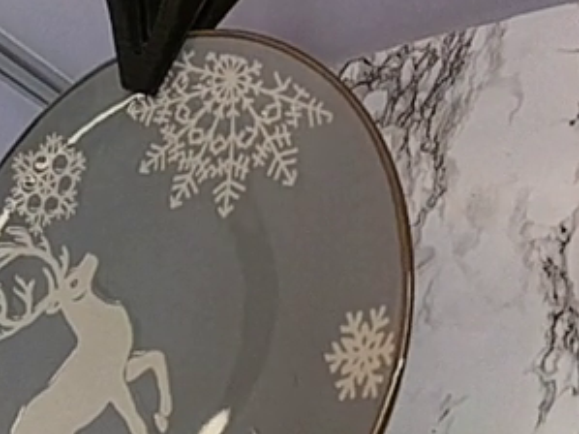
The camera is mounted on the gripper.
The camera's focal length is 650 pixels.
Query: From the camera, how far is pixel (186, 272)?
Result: 8.3 in
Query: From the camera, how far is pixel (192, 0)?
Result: 8.8 in
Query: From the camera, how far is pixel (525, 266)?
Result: 12.5 in
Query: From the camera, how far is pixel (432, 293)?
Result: 13.5 in
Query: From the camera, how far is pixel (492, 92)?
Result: 15.1 in
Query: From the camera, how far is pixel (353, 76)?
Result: 18.6 in
